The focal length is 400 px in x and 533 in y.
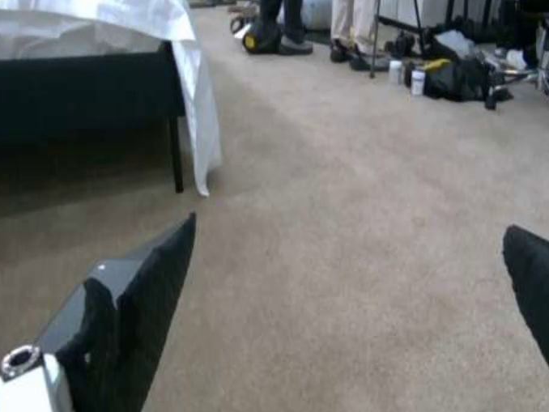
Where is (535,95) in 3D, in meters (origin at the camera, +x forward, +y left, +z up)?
(2.297, -1.620, 0.522)

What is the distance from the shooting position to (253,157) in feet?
5.093

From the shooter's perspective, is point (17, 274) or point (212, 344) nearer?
point (212, 344)

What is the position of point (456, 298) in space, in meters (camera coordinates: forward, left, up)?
(0.920, -0.449, -0.170)

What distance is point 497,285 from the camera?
3.129ft

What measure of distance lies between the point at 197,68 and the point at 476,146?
121.2cm

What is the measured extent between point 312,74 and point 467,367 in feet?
6.533

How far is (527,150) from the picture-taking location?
1.634 m

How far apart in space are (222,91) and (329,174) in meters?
0.991

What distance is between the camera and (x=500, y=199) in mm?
1295

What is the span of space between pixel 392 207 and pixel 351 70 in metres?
1.544

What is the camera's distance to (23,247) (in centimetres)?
109.4

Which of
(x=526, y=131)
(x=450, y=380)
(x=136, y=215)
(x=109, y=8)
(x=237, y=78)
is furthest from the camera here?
(x=237, y=78)

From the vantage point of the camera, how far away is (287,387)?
74.3cm

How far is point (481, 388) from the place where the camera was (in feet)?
2.362

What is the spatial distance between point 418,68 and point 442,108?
314 mm

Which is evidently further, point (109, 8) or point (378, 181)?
point (378, 181)

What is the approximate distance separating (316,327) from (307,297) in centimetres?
8.5

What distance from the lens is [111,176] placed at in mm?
1395

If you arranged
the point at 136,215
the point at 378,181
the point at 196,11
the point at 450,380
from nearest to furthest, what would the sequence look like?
the point at 450,380, the point at 136,215, the point at 378,181, the point at 196,11

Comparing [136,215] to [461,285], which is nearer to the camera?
[461,285]

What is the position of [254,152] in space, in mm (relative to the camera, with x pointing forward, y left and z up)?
(1593, 74, 159)

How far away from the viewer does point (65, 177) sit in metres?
1.383
